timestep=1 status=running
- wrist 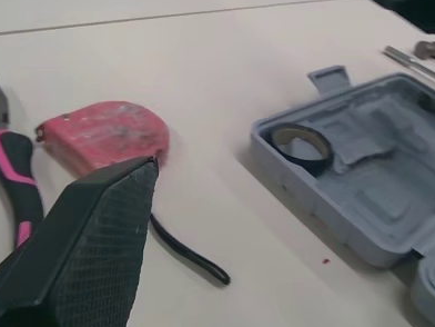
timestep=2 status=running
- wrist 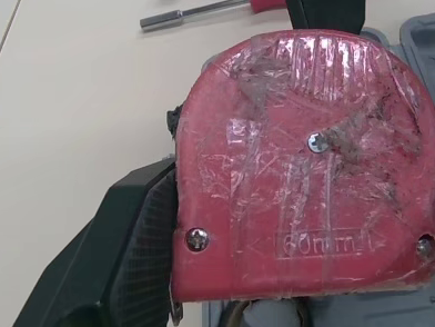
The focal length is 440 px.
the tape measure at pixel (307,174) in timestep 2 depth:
3.5 in.
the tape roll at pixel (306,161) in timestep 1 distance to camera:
10.3 in.
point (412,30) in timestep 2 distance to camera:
10.1 in.
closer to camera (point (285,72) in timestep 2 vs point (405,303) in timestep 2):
Point (285,72) in timestep 2.
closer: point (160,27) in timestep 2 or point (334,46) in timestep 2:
Point (334,46) in timestep 2.
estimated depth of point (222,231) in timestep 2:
3.4 in.
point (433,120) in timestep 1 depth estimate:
13.9 in.
